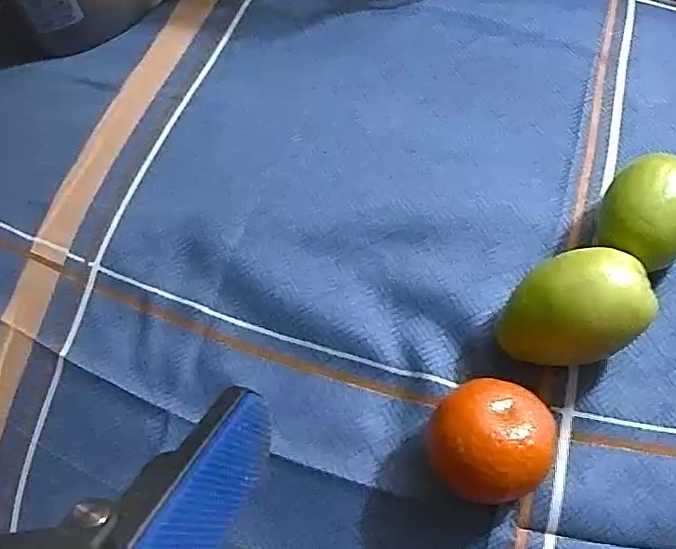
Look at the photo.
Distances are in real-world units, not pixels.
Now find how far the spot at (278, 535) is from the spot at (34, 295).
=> About 0.149 m
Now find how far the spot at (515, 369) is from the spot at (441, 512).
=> About 0.056 m
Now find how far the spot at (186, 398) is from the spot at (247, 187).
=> About 0.089 m
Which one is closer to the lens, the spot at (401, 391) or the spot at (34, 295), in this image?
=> The spot at (401, 391)
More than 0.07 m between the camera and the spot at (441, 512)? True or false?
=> True
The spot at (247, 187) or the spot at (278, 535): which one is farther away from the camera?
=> The spot at (247, 187)
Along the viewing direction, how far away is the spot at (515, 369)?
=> About 0.187 m
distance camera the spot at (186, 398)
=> About 0.205 m
